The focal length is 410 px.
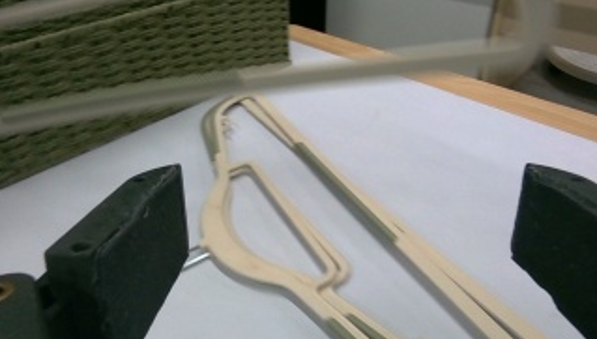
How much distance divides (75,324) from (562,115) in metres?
0.53

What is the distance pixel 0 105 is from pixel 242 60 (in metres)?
0.25

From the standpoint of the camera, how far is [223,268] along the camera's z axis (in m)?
0.30

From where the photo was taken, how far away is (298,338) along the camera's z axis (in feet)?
0.82

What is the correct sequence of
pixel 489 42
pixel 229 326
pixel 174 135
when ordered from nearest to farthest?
pixel 229 326 < pixel 174 135 < pixel 489 42

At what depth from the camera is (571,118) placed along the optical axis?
1.497ft

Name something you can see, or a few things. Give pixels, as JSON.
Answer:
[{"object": "raised bar", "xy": [199, 83]}, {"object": "flat hanger", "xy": [292, 251]}]

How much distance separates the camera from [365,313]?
0.26 m

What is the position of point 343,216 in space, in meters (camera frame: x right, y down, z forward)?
(0.037, 0.038, 0.329)

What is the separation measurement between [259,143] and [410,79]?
0.733 feet

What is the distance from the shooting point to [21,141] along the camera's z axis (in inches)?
15.09

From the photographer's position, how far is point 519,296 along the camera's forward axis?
0.26 m

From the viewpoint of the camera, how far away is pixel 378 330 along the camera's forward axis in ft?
0.81

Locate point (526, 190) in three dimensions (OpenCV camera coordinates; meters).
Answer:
(0.052, 0.005, 0.090)

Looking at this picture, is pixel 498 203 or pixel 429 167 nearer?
pixel 498 203

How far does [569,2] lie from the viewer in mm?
1208

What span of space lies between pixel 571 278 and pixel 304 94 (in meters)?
0.44

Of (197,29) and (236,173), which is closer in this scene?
(236,173)
